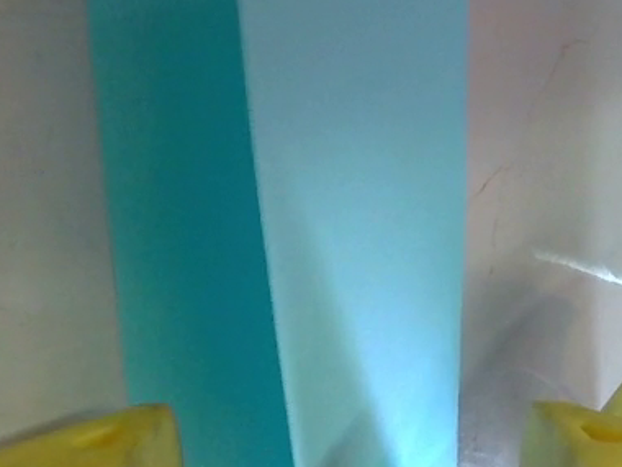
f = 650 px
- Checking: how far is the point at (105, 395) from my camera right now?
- About 10.4 centimeters from the camera.
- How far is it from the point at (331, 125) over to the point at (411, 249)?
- Approximately 5.2 centimeters.
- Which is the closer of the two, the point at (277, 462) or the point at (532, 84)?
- the point at (277, 462)
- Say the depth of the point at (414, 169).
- 15.3 centimeters from the camera.
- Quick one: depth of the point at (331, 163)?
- 12.6 centimeters.
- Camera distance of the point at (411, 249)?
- 16.3 centimeters or so.
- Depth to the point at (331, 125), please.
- Approximately 12.3 centimeters.
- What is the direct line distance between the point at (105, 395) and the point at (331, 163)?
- That's roughly 5.8 centimeters.
